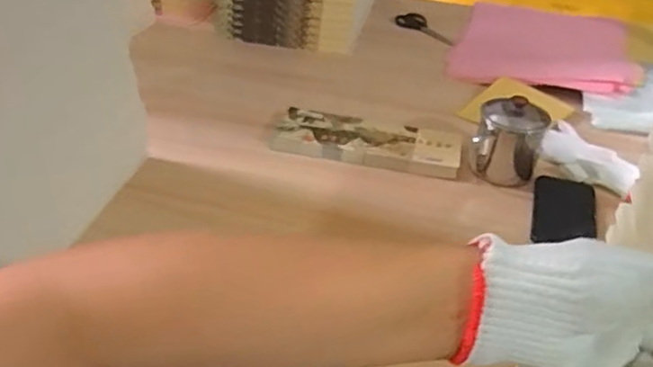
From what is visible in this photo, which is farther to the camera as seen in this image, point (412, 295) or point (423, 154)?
point (423, 154)

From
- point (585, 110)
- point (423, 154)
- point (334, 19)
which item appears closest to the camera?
point (423, 154)

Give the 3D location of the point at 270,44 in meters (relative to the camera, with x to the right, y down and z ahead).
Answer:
(-0.107, -0.265, 1.219)

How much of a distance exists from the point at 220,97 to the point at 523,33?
661 millimetres

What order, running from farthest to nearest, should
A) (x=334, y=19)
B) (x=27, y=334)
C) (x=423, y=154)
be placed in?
(x=334, y=19), (x=423, y=154), (x=27, y=334)

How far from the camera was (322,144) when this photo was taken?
0.910 meters

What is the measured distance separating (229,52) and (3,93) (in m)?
0.712

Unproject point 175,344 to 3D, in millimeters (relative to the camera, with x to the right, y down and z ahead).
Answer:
(-70, 75, 296)

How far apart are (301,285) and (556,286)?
0.117 metres

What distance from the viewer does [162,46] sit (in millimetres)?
1204

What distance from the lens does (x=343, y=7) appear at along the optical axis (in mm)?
1174

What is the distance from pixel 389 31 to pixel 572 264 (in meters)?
1.092

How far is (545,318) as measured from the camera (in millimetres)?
297

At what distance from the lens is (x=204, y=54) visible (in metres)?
1.200

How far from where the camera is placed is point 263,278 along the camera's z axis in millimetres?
297

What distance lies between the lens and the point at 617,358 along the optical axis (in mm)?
340

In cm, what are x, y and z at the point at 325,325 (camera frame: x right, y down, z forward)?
(-0.1, 6.6, 29.9)

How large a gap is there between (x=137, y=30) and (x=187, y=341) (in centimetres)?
108.9

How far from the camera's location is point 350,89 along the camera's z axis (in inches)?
42.64

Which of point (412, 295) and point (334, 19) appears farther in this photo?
point (334, 19)

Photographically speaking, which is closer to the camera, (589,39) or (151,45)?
(151,45)

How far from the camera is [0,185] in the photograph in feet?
1.755

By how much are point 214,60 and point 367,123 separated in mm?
384
